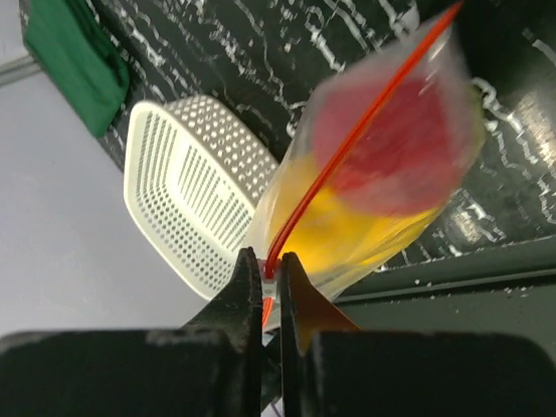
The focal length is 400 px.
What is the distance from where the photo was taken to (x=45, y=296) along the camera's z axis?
0.780m

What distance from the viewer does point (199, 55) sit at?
0.462 meters

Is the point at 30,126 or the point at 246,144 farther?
the point at 30,126

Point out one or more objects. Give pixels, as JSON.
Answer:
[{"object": "fake food", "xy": [385, 154]}]

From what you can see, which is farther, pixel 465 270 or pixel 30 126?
pixel 30 126

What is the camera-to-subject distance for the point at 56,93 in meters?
0.888

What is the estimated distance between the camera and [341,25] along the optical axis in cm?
32.2

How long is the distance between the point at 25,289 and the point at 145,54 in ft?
1.762

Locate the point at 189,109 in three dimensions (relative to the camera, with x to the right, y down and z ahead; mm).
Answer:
(-100, -112, 445)

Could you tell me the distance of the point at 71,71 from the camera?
677 millimetres

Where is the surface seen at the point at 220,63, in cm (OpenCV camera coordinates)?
(-6.5, -16.4, 44.6)

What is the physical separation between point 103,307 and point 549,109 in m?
0.836

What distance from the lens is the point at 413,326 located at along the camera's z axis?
0.476 metres

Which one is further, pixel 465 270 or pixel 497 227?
pixel 465 270

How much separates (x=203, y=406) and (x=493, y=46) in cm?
29.7

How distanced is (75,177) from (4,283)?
25.5cm

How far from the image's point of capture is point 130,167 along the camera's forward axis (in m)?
0.571

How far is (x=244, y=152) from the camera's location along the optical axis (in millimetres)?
443
